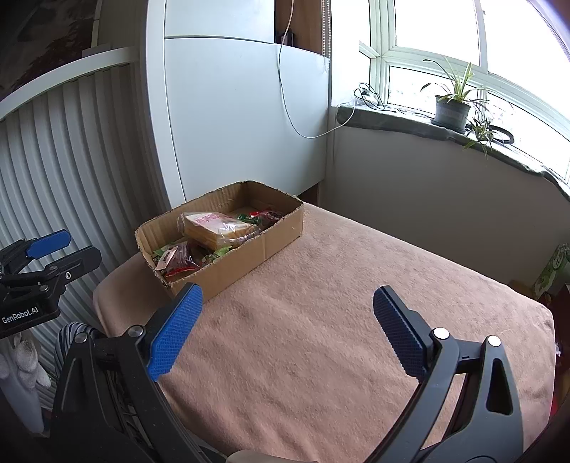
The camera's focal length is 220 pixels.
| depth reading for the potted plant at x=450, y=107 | 0.50 m |
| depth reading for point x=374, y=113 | 0.66 m |
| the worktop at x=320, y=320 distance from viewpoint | 0.26 m |
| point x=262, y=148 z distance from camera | 0.57 m |
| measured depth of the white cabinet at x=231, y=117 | 0.45 m |
